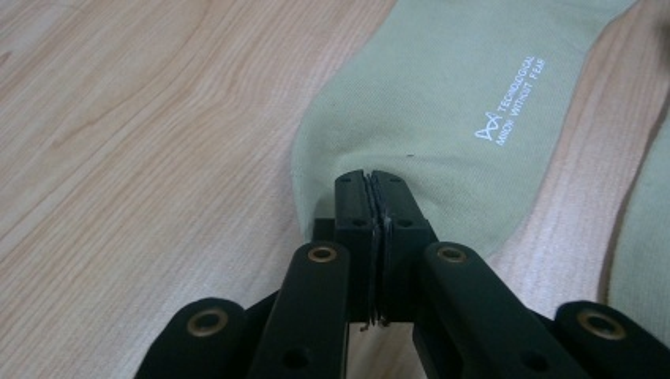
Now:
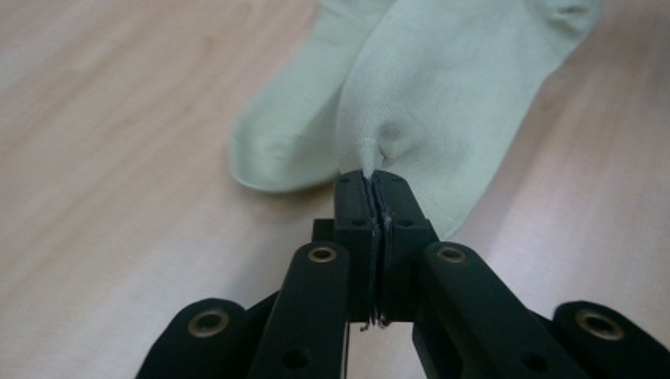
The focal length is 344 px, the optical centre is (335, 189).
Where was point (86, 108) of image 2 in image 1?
[28, 106]
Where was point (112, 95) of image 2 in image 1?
[68, 84]
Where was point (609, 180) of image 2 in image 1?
out of view
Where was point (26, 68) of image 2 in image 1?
out of view
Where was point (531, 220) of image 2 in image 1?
out of view
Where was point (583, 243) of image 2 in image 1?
out of view
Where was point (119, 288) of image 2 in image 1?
out of view
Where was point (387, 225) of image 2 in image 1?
on the gripper
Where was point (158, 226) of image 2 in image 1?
[143, 297]
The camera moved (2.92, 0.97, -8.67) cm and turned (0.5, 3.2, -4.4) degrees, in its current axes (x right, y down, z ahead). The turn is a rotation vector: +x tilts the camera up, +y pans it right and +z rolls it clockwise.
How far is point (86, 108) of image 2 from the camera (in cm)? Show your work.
In image 1: (28, 106)
Lens distortion: small
With the camera's turn undone = (28, 106) rotated by (-0.5, -3.2, 4.4) degrees = (0, 80)
Disparity in x = 0 − 86 = -86 px
Pixels from centre = 0 − 335 = -335 px
Depth = (focal length × move right − pixels from centre × move ahead) / disparity = (344 × 2.92 − (-335) × (-8.67)) / (-86) = (1004.48 − 2904.45) / (-86) = -1899.97 / (-86) = 22.1 cm
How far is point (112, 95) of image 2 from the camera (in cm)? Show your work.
In image 1: (68, 84)
Lens distortion: small
With the camera's turn undone = (68, 84) rotated by (-0.5, -3.2, 4.4) degrees = (46, 61)
Disparity in x = 46 − 112 = -66 px
Pixels from centre = 46 − 335 = -289 px
Depth = (focal length × move right − pixels from centre × move ahead) / disparity = (344 × 2.92 − (-289) × (-8.67)) / (-66) = (1004.48 − 2505.63) / (-66) = -1501.15 / (-66) = 22.7 cm
